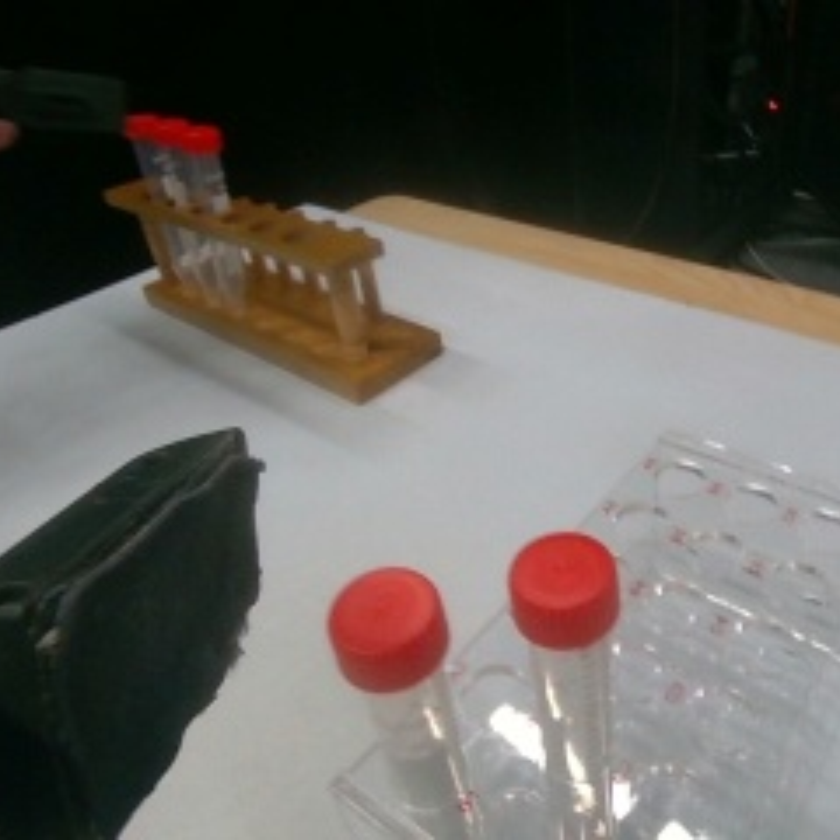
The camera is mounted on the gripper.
Is the width of the red cap at <565, 579> small enough for fingers that open to 8 mm?
A. Yes
B. No
-> B
From the camera's view, to reach the red cap at <565, 579>, which way must the wooden tube rack at <313, 323> travel horizontally?
A. right
B. left
-> A
Quick one: is the wooden tube rack at <313, 323> closer to the lens than the red cap at <565, 579>, or farther?
A. farther
B. closer
-> A
The direction from the red cap at <565, 579> to the wooden tube rack at <313, 323> in the image: down or up?
A. down
B. up
-> B
